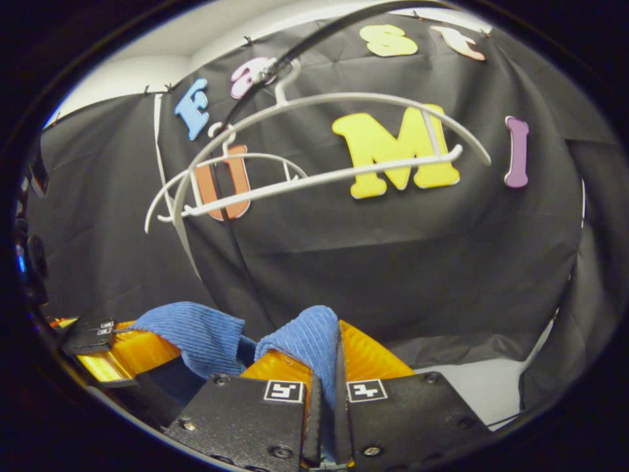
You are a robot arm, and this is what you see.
Question: I'd like the distance from the camera to point (271,96). Report lengths in metres.
Answer: 0.582 m from the camera.

Question: please estimate depth for point (384,239)
Report lengths in metres.
Answer: That's 0.672 m.

Question: For this image, determine the depth of point (231,255). Report lengths in metres.
Answer: 0.840 m, roughly.

Question: What's the range from the camera to point (394,205) (metres)?
Answer: 0.622 m from the camera.

Question: Point (271,96) is how far from point (231,255) (metres)?
Answer: They're about 0.732 m apart.

Question: how far away is point (253,126) from the camera in this shot
Report lengths in metres.
Answer: Estimated at 0.639 m.

